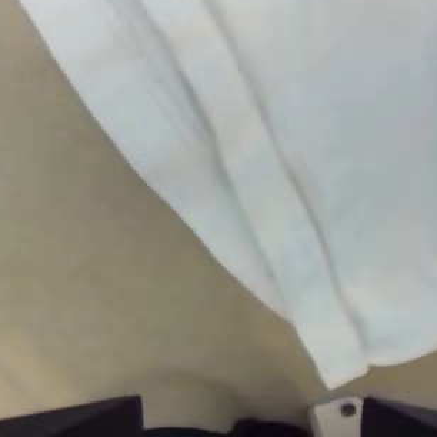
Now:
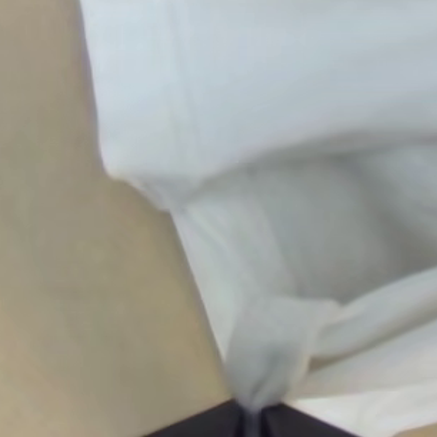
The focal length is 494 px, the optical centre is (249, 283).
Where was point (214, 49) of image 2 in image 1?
out of view
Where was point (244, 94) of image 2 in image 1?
out of view
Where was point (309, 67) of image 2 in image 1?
out of view
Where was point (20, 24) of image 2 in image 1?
out of view
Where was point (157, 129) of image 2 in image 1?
out of view
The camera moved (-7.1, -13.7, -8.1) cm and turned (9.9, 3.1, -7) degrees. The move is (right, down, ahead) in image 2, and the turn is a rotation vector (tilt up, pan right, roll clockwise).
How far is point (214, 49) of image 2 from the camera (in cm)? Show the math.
In image 1: out of view, so can't triangulate
Depth by eye ≈ 14.6 cm
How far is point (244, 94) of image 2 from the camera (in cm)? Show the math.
In image 1: out of view, so can't triangulate
Depth by eye ≈ 15.4 cm
